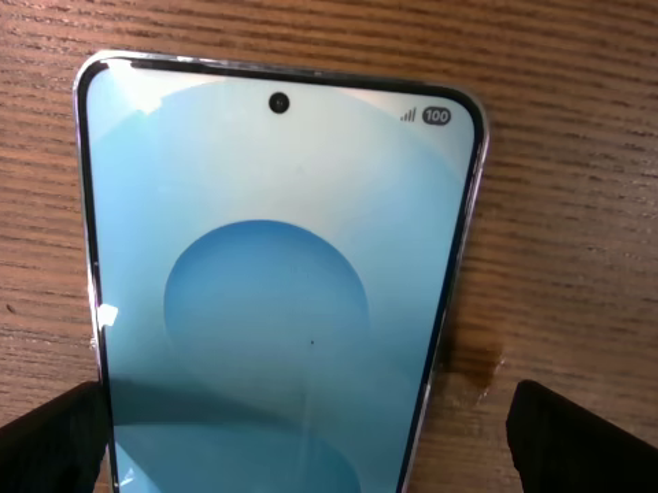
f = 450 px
For the TCP to reach the phone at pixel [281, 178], what translation is needed in the TCP frame?
Answer: 5 millimetres left, then 47 millimetres up, then 11 millimetres forward.
